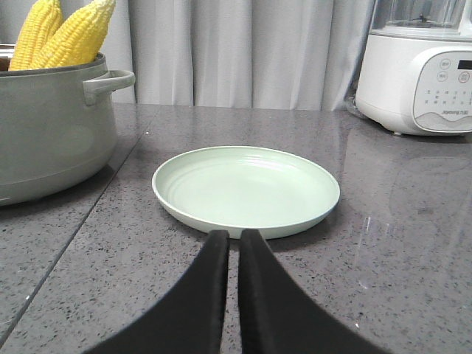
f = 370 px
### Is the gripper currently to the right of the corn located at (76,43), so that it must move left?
Yes

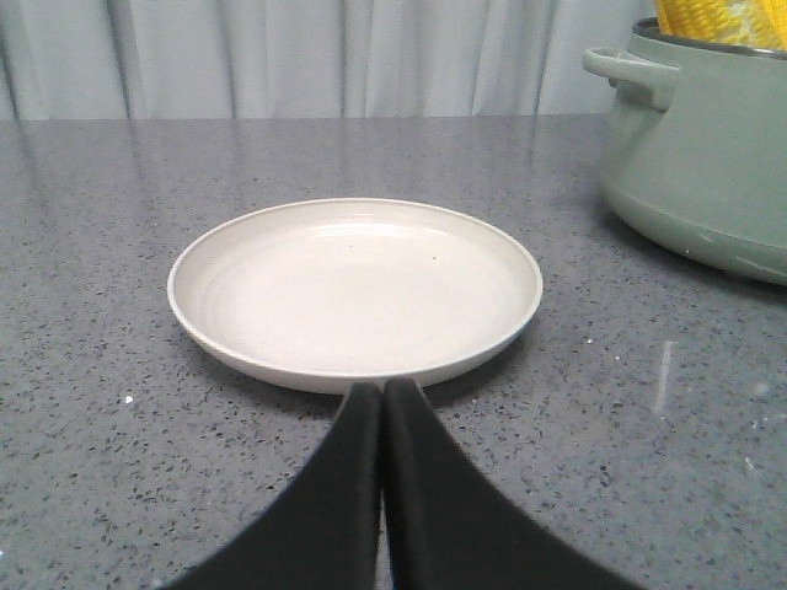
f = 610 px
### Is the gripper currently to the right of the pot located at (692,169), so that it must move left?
No

